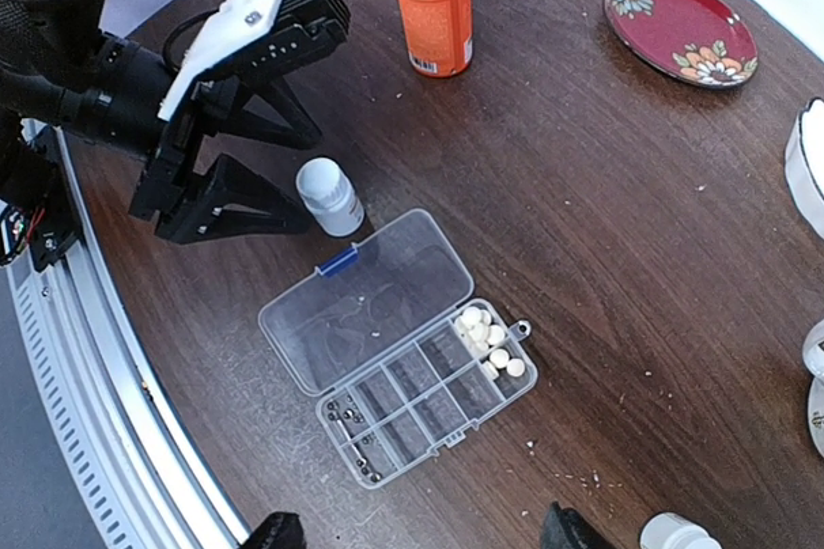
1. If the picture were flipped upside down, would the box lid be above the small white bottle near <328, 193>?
yes
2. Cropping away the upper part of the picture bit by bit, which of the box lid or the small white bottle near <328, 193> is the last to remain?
the box lid
